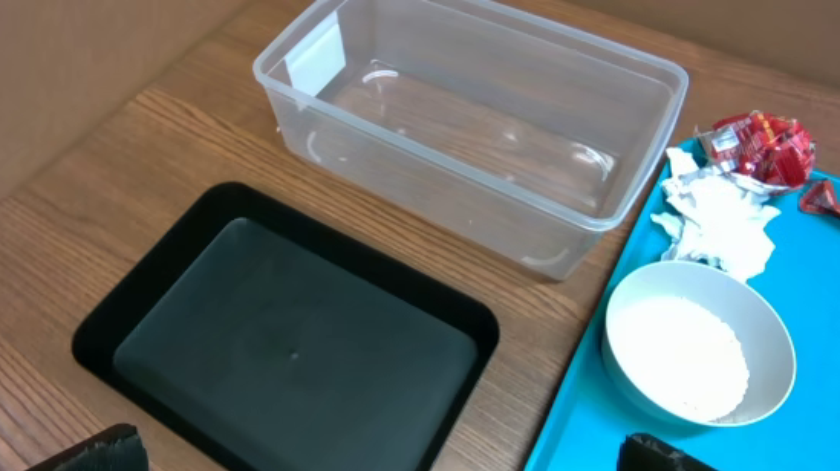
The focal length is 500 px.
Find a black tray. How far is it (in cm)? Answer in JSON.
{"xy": [300, 352], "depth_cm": 39.0}
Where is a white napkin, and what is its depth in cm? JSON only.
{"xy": [715, 231], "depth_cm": 39.1}
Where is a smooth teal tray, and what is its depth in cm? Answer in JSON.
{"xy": [797, 456], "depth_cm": 33.8}
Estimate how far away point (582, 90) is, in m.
0.443
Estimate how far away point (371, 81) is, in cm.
53.8
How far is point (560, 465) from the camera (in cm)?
34.1
